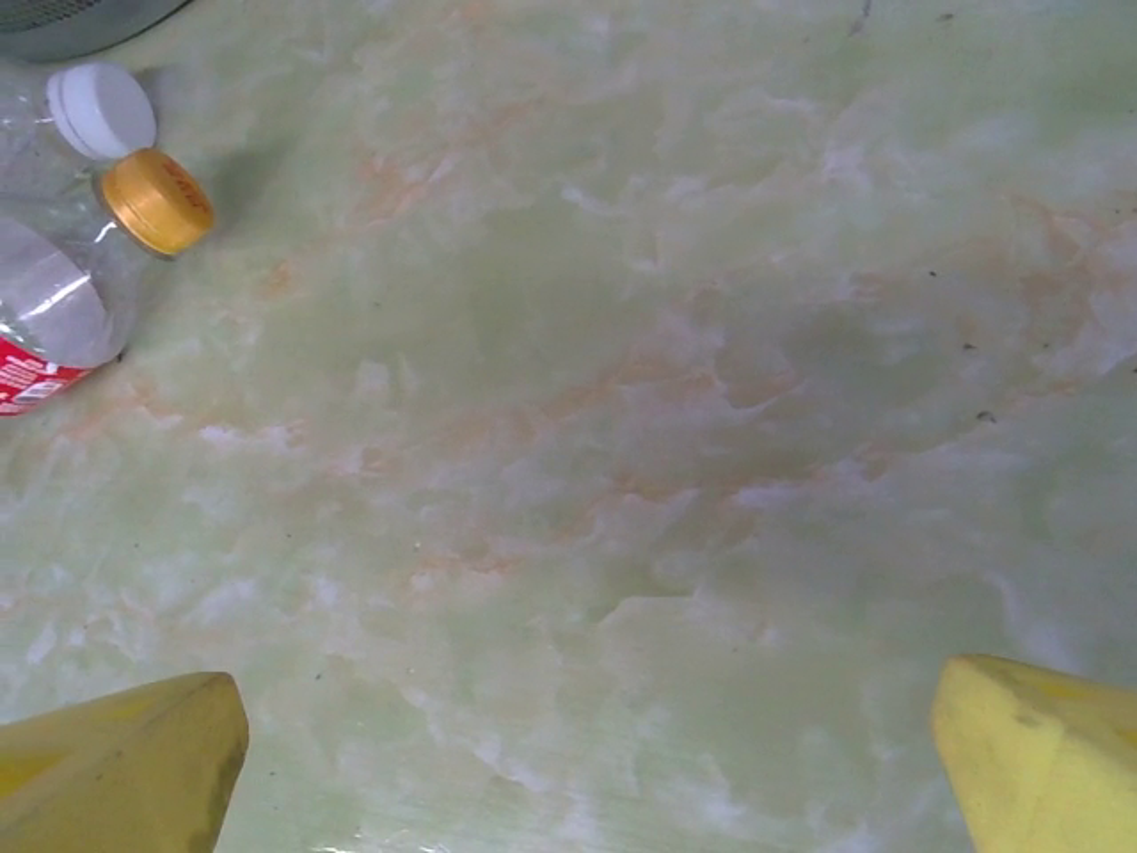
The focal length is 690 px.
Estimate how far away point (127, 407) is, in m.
0.244
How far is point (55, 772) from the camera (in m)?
0.067
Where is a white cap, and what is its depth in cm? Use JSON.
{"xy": [100, 107], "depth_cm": 24.3}
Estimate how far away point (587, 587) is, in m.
0.193
